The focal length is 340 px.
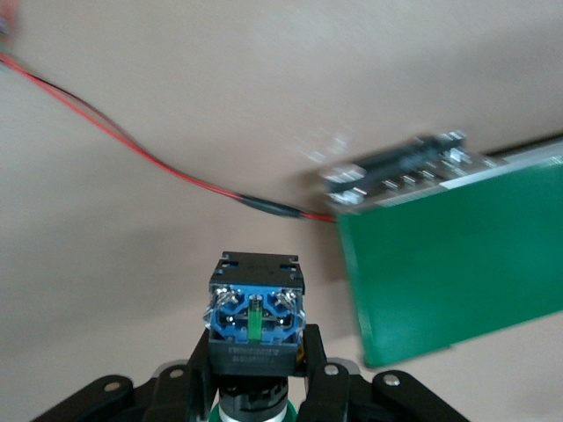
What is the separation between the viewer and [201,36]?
25.1 cm

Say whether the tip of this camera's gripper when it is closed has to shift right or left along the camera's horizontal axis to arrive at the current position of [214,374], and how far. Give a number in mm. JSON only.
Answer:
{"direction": "left", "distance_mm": 18}

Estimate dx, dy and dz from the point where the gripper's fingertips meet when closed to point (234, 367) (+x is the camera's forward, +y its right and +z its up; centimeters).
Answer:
(-3.7, -0.8, 0.5)

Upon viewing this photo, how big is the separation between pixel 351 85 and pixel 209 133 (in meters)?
0.122

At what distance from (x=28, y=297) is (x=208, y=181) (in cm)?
19.1

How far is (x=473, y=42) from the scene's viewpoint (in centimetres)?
28.3

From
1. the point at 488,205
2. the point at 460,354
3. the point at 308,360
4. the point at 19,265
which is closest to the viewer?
the point at 308,360

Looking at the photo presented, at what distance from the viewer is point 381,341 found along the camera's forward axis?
11.33 inches

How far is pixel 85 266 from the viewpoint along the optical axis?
0.298 m

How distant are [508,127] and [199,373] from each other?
0.336m

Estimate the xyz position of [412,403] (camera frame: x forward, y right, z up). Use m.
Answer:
(0.097, 0.037, -0.054)

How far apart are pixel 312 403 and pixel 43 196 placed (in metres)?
0.278

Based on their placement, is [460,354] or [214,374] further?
[460,354]

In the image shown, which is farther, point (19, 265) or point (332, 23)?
point (19, 265)

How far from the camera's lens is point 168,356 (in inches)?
13.44

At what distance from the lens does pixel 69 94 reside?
0.824ft

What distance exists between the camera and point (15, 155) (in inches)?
10.21

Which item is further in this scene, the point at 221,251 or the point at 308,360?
the point at 221,251

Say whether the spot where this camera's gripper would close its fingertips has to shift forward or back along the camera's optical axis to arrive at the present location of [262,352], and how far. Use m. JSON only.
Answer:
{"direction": "back", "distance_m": 0.039}

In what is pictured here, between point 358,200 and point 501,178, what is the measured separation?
107mm

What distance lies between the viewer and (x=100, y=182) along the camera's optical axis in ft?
0.904

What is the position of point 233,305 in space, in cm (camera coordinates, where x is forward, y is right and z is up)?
(12.5, -1.9, -3.3)

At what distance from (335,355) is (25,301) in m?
0.305

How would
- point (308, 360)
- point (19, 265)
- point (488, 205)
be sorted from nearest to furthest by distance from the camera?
point (308, 360)
point (488, 205)
point (19, 265)

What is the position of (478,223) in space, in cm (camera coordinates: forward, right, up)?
(25.9, 14.9, -0.7)

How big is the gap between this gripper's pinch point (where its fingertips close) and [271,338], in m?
0.042

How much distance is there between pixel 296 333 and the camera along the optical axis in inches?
4.97
